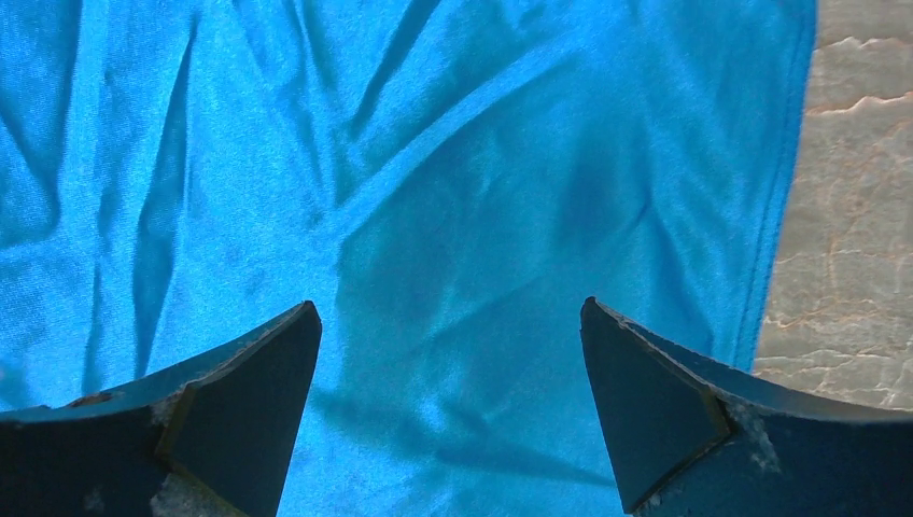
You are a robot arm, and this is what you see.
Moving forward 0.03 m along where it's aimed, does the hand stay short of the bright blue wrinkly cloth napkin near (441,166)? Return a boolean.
true

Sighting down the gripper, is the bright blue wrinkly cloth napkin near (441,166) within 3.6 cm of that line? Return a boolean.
true

